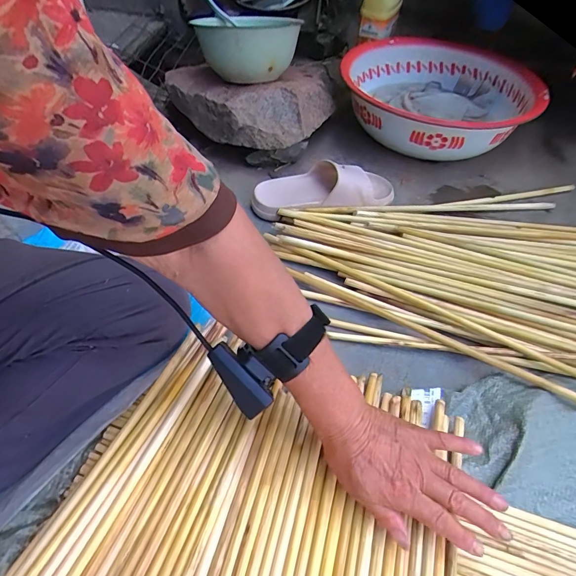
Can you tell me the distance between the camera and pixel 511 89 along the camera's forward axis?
0.793m

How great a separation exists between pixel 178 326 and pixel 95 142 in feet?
0.919

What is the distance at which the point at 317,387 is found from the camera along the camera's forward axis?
0.310 meters

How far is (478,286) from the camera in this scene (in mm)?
539

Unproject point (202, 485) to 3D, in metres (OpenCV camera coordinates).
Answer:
(-0.083, 0.192, 0.365)

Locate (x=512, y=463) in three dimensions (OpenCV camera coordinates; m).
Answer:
(0.233, 0.182, 0.390)

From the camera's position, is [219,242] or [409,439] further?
[409,439]

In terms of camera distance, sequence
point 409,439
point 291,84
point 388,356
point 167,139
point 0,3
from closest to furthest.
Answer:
point 0,3
point 167,139
point 409,439
point 388,356
point 291,84

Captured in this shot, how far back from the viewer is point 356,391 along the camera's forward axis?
339 mm

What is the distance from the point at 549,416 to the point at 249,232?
1.330 ft

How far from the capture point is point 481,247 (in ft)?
1.915

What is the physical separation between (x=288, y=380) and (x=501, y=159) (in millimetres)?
730

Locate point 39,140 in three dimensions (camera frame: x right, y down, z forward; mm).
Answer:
(-115, -68, 173)

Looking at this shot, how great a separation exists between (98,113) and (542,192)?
79.8cm

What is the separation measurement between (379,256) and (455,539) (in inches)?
14.11

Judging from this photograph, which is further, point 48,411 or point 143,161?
point 48,411

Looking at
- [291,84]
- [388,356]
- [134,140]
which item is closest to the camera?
[134,140]

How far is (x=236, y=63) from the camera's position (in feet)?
2.203

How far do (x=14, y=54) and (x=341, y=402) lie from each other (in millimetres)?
301

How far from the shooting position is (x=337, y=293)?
53.6 centimetres

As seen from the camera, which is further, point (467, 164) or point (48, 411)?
point (467, 164)

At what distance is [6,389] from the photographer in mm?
363

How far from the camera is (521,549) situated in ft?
1.167
